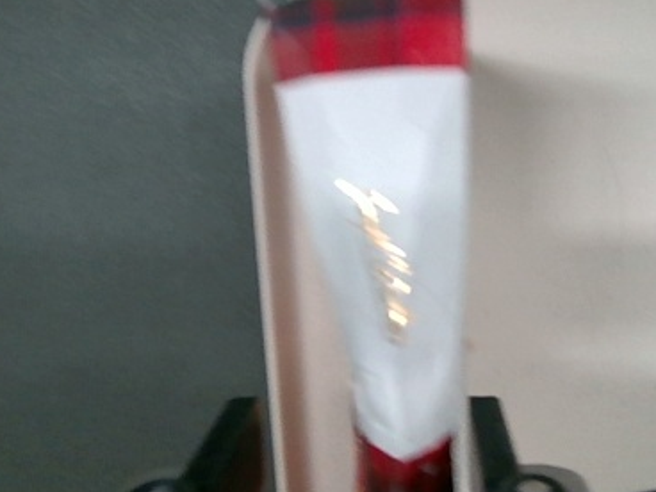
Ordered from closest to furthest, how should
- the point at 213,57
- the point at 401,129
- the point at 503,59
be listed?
the point at 401,129 → the point at 503,59 → the point at 213,57

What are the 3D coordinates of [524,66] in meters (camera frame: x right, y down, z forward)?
(0.067, -0.061, 0.225)

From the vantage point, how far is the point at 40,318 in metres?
0.271

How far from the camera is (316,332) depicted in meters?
0.249

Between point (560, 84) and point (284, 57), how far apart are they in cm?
11.4

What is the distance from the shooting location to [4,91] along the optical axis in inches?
10.42

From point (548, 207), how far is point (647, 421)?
0.081 metres

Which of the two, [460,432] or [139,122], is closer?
[460,432]

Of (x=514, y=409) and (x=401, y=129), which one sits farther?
(x=514, y=409)

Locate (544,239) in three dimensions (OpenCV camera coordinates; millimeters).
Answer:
(74, -2, 230)

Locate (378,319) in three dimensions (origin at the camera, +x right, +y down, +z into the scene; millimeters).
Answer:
(11, 15, 147)

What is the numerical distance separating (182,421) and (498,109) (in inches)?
6.30

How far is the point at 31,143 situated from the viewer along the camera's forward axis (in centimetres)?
26.5

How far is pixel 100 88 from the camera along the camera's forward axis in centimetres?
25.8

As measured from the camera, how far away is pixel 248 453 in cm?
15.1

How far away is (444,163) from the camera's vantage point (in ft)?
0.468

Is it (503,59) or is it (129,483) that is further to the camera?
(129,483)

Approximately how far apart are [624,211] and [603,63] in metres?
0.050

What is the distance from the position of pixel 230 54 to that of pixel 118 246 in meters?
0.081

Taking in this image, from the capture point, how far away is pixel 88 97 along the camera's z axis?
0.850ft

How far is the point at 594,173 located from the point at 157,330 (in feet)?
0.542

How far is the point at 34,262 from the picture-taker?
0.269 metres

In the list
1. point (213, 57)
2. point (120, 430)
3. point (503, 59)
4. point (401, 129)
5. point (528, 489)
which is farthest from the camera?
point (120, 430)
